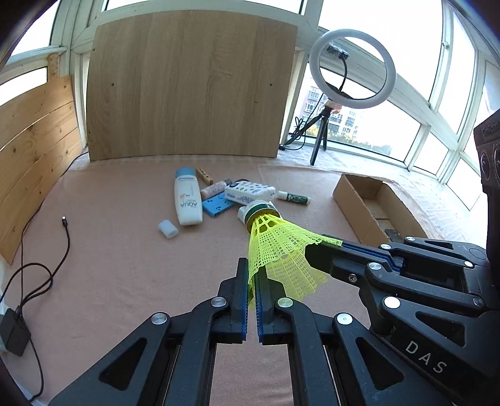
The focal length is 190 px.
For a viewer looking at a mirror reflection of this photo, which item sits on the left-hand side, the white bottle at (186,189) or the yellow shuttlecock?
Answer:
the yellow shuttlecock
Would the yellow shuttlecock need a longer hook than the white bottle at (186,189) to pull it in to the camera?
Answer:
no
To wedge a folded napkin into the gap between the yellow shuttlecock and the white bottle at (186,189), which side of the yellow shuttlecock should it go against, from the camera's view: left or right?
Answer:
left
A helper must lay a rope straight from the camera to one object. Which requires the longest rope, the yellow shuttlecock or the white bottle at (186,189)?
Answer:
the white bottle
